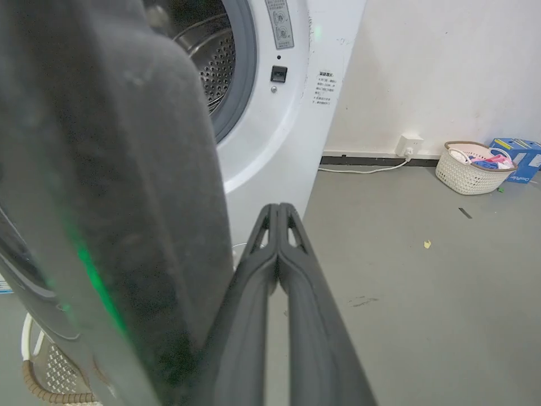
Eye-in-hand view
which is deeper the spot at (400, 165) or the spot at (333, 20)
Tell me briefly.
Looks like the spot at (400, 165).
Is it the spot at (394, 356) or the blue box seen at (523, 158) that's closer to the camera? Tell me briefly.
The spot at (394, 356).
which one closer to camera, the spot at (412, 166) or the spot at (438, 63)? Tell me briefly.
Going with the spot at (438, 63).
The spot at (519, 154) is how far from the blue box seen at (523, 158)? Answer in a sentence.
The distance is about 4.4 centimeters.
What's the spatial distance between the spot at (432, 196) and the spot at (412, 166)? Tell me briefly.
About 23.3 centimeters.
